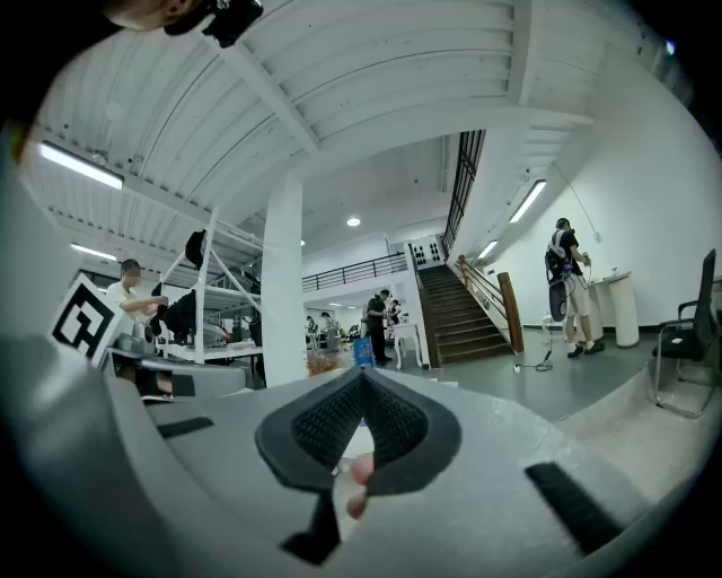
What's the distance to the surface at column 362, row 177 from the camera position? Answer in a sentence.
The depth is 574cm.
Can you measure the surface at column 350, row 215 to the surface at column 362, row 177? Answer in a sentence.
I'd say 201cm.
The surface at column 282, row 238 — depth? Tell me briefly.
Around 127cm.
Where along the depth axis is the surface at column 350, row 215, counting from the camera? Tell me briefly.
Estimated at 750cm.
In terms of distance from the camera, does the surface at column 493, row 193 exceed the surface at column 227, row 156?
Yep.
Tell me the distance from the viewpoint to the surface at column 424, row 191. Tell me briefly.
Depth: 667cm.
